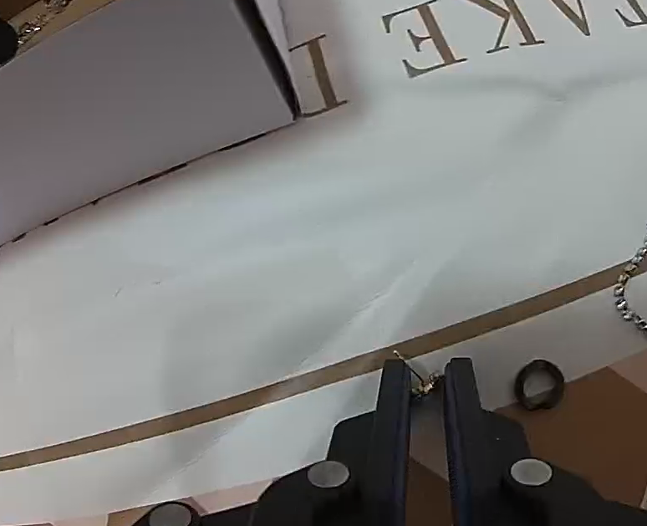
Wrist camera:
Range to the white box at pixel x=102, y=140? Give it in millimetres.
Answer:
127 millimetres.
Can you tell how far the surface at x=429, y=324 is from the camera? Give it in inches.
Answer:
5.1 inches.
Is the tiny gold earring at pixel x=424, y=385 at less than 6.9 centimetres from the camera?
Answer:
No.
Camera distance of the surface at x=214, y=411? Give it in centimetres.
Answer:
13.7 centimetres.
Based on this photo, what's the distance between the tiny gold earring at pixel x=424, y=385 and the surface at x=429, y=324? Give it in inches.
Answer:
0.6 inches.
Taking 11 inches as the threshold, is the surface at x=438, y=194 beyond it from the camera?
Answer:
No.
